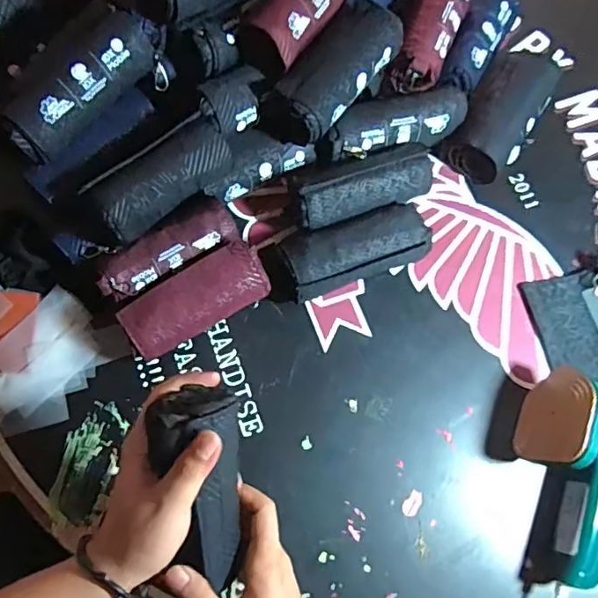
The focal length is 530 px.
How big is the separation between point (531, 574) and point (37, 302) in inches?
21.69

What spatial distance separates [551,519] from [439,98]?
0.43 meters

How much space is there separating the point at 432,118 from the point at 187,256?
304 mm

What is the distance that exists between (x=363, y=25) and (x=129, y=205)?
11.58 inches

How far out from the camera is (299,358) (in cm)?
55.0

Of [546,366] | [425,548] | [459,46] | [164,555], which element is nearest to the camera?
[164,555]

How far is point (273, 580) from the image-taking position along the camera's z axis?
0.37 metres

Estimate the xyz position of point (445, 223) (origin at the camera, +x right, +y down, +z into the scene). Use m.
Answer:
(0.158, -0.082, 0.622)

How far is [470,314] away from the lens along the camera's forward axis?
1.932 ft

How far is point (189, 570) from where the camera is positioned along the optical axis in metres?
0.35

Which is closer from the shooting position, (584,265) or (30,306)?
(30,306)

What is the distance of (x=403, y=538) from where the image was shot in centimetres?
50.4

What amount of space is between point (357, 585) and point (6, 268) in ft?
1.55

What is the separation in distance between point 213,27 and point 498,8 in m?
0.35

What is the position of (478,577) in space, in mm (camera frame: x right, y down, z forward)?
(164, 261, 503)

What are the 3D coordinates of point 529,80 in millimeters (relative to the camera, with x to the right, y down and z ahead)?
(247, -237, 635)

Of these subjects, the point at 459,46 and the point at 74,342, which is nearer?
the point at 74,342

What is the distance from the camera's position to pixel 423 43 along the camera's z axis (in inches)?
23.10

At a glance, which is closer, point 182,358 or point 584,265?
point 182,358

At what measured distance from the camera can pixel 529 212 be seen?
2.104 feet

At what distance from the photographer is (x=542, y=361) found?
574 mm

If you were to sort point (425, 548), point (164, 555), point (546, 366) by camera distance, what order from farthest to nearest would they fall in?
1. point (546, 366)
2. point (425, 548)
3. point (164, 555)

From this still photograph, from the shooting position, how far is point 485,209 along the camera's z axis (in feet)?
2.08
